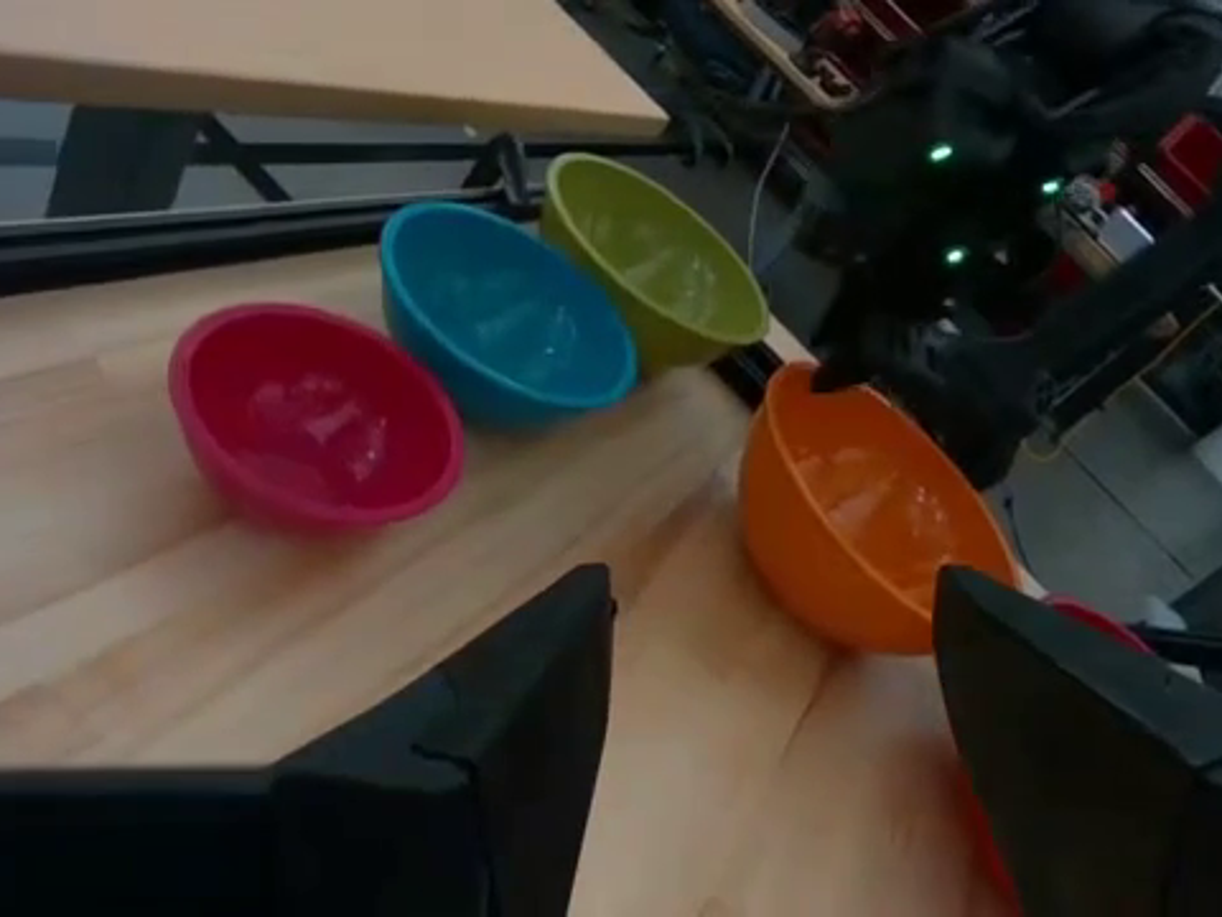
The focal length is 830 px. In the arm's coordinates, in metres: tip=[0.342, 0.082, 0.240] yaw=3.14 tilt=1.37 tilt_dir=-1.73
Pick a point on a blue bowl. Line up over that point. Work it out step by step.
Blue bowl: pixel (500, 317)
Spot straight below the gripper: below the image
Error right in the image ≈ -0.032 m
Error up in the image ≈ 0.373 m
Image right, in the arm's axes = (cos(yaw), sin(yaw)) = (cos(3.14), sin(3.14)) = (-1.000, 0.002)
Image up, in the arm's axes = (-sin(yaw), cos(yaw)) = (-0.002, -1.000)
Move = error right * image right + error up * image up = -0.032 * (-1.000, 0.002) + 0.373 * (-0.002, -1.000) = (0.031, -0.373) m
Goal = tip + move = (0.342, 0.082) + (0.031, -0.373) = (0.373, -0.291) m
Length of the move = sqrt(0.031^2 + (-0.373)^2) = 0.374 m
Lined up to begin with (within 0.02 m)? 0.374 >= 0.02, so no
